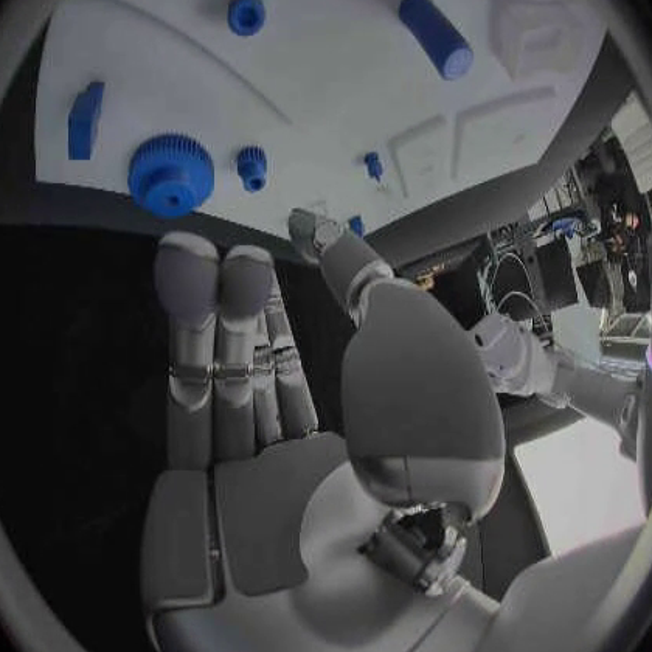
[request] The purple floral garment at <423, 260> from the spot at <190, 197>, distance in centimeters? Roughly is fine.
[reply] Can't see any purple floral garment.
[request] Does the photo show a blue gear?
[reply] Yes.
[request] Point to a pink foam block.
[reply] No pink foam block visible.
